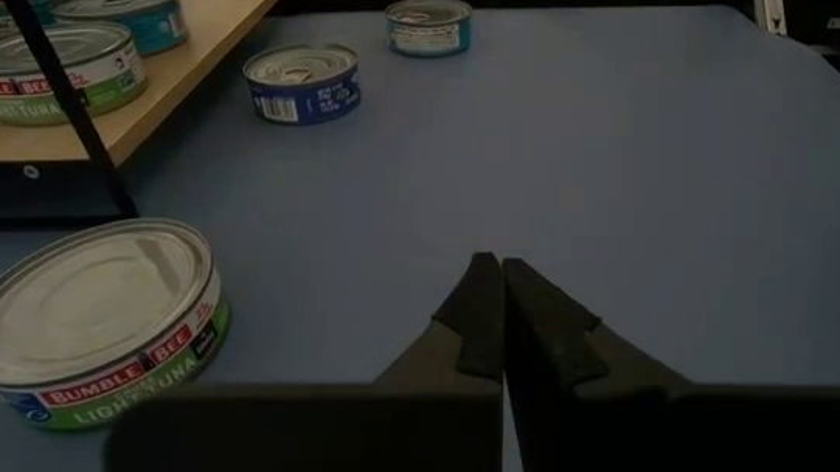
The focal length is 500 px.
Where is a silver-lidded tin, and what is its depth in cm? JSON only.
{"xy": [426, 20], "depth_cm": 46.8}
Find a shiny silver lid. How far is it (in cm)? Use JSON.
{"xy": [292, 65], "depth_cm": 38.4}
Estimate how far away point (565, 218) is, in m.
0.281
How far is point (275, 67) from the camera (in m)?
0.381
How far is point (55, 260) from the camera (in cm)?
20.8
